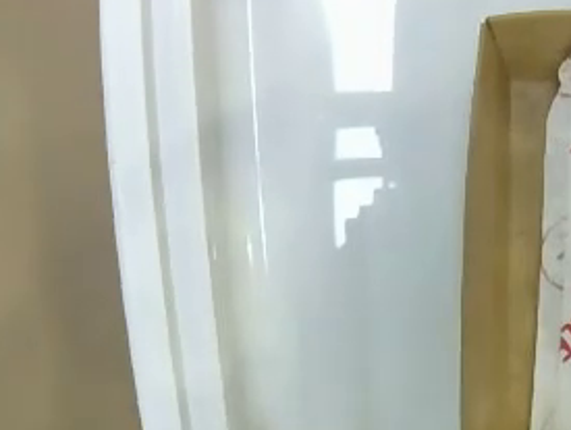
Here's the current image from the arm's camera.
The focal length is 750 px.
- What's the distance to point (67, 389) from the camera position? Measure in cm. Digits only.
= 19.1
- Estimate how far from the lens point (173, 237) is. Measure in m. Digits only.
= 0.158
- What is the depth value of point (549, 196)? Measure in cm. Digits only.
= 15.8
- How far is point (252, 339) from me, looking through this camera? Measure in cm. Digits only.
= 17.0
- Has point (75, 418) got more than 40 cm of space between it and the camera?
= No
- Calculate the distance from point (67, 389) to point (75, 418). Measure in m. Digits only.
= 0.008
